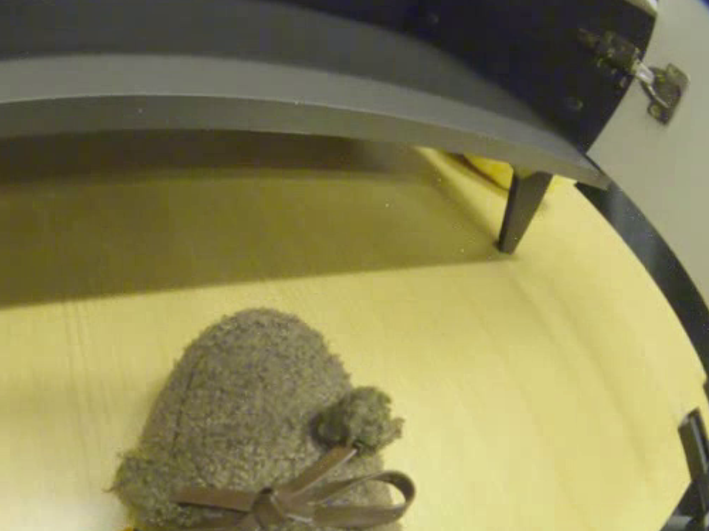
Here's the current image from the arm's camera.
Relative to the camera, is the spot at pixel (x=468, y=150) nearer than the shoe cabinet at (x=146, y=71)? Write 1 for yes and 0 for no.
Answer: 0
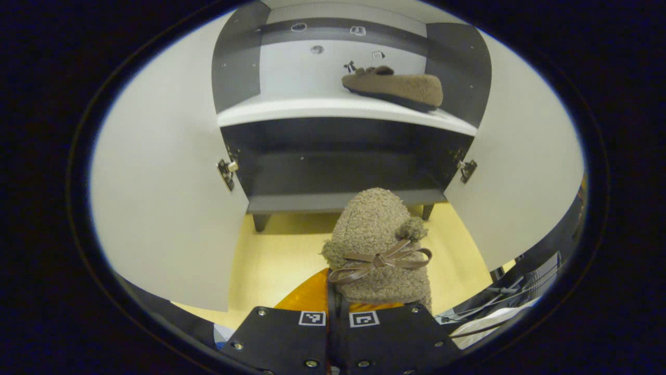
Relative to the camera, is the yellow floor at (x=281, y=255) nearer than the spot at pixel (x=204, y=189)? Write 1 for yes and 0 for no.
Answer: 0
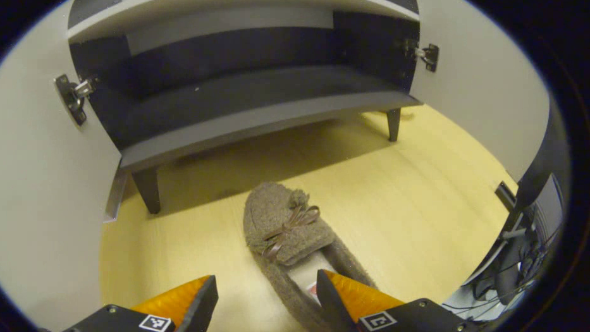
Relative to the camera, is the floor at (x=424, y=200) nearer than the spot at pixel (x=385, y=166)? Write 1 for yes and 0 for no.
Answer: 1
